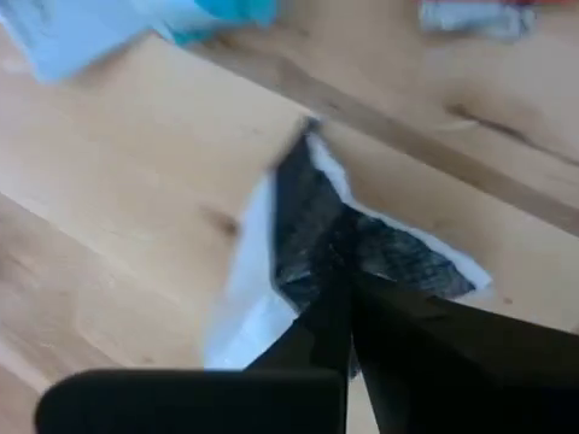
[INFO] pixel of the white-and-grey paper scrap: column 285, row 259
